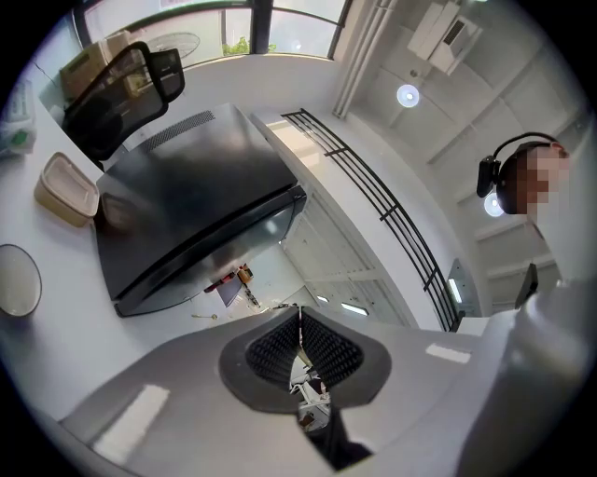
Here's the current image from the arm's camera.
Input: From where the camera sits, does pixel x=292, y=265 lie nearer than pixel x=225, y=287?
1) Yes
2) No
Output: 2
Input: Quick check: how far is pixel x=292, y=265 from pixel x=302, y=217?
1) 5.6 feet
2) 10.4 feet
Output: 2
Input: What is the depth value of pixel x=195, y=305?
1) 0.8 feet
2) 1.6 feet
Output: 2
Input: How far from the camera would you say pixel x=336, y=133 is?
1) 4.5 feet
2) 6.3 feet
3) 3.2 feet
4) 8.9 feet
Output: 4
Input: Depth check: which is nearer the camera, pixel x=302, y=217 or pixel x=266, y=134?
1) pixel x=266, y=134
2) pixel x=302, y=217
Output: 1
